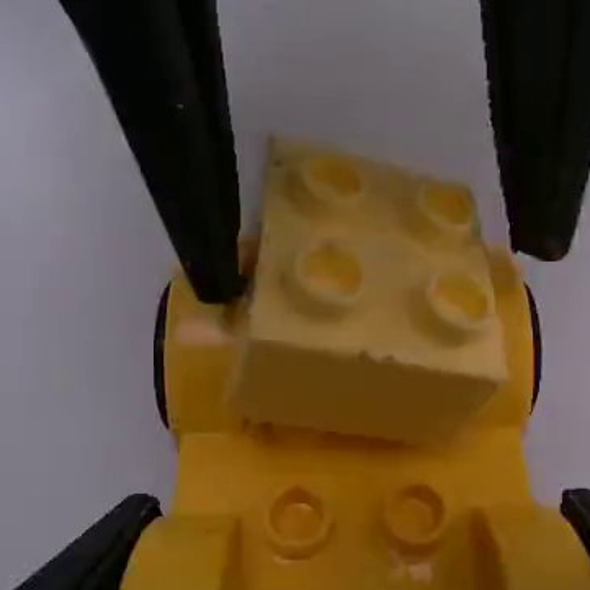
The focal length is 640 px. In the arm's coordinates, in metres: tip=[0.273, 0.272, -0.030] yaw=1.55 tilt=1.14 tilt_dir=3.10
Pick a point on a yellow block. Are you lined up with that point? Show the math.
Yellow block: at (375, 337)
Going straight down, the gripper lands at: (369, 530)
Error right in the image ≈ 0.000 m
Error up in the image ≈ 0.012 m
Image right, in the arm's axes = (cos(yaw), sin(yaw)) = (cos(1.55), sin(1.55)) = (0.021, 1.000)
Image up, in the arm's axes = (-sin(yaw), cos(yaw)) = (-1.000, 0.021)
Move = error right * image right + error up * image up = 0.000 * (0.021, 1.000) + 0.012 * (-1.000, 0.021) = (-0.012, 0.000) m
New position = tip + move = (0.273, 0.272) + (-0.012, 0.000) = (0.261, 0.272) m
Distance to move = sqrt((-0.012)^2 + 0.000^2) = 0.012 m
Lined up (within 0.02 m)? 0.012 < 0.02, so yes
